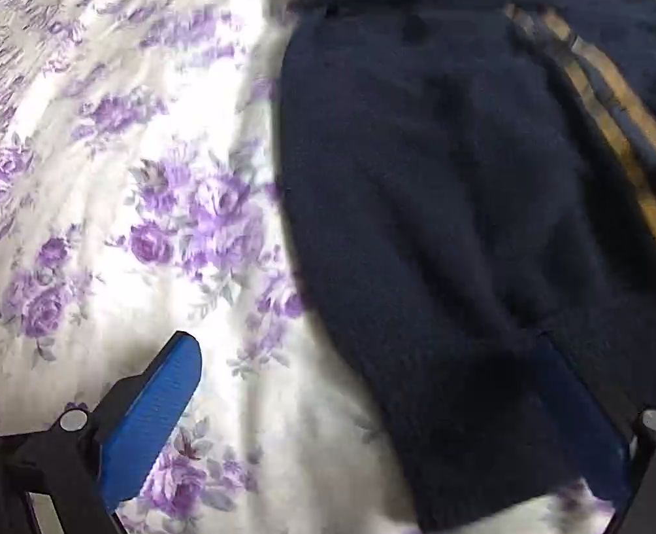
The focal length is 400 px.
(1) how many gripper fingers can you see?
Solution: two
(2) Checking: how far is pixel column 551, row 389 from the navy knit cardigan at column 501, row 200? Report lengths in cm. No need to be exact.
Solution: 8
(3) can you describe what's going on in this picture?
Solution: a dark navy garment with yellowish stripes is lying on a white cloth printed with purple flowers. two gripper fingers with blue pads reach in from the bottom corners, and the right one is over or against the dark fabric.
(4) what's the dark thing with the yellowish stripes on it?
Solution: a piece of navy knit clothing
